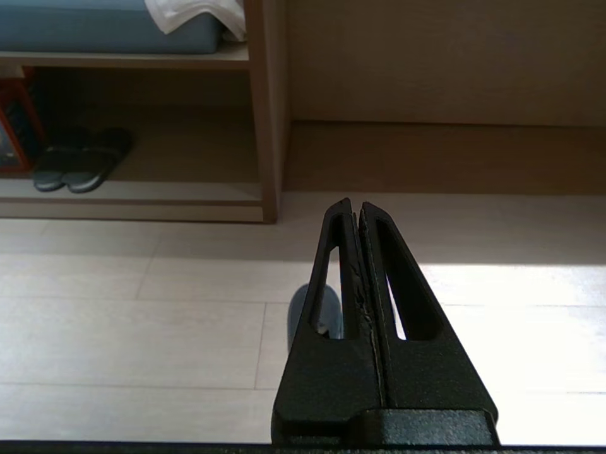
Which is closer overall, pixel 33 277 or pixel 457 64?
pixel 33 277

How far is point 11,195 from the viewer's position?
1059 millimetres

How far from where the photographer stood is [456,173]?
3.991 ft

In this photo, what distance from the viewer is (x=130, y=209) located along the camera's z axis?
1060mm

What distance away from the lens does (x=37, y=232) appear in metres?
1.063

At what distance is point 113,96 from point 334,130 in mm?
742

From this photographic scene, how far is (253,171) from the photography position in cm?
111.0

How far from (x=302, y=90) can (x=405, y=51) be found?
35.4 centimetres

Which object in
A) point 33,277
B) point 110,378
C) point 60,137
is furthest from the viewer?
point 60,137

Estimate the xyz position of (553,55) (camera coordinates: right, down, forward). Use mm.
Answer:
(794, -543, 1237)

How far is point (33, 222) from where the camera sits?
109.0cm

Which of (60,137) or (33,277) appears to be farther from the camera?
(60,137)

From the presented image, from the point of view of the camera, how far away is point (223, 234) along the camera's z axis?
1.049 m

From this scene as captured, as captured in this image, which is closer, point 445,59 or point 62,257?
point 62,257

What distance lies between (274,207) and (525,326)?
0.636 metres

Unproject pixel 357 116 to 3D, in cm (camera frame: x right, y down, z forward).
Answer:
(19.1, -39.0, 142.0)

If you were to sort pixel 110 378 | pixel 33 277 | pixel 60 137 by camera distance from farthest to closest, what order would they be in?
1. pixel 60 137
2. pixel 33 277
3. pixel 110 378

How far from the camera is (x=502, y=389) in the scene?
2.425 feet

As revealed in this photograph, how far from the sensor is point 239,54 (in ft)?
2.645

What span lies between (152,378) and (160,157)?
632 mm

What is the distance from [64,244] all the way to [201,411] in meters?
0.580

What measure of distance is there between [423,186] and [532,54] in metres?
0.569

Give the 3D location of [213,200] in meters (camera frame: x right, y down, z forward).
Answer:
(-0.224, -0.068, 1.033)
